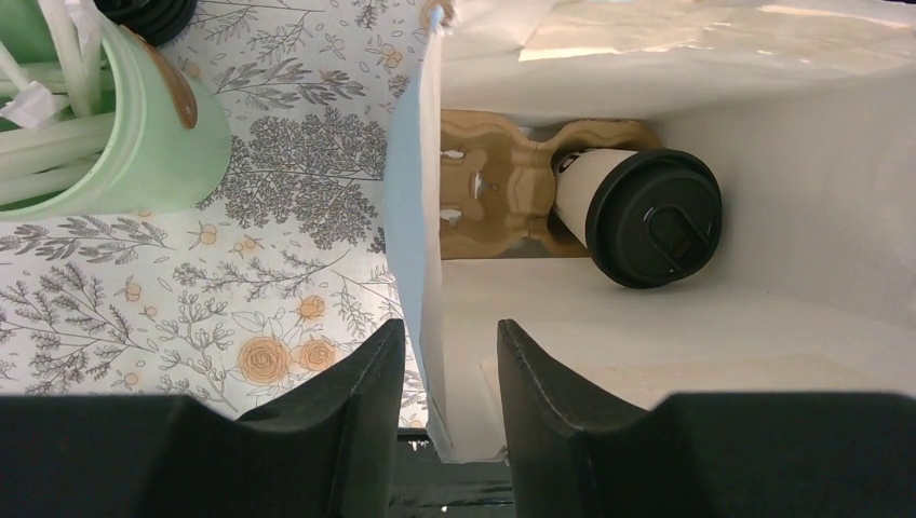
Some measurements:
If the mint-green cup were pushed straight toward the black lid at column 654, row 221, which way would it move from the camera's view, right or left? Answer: Right
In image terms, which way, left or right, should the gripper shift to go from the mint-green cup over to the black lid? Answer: Right
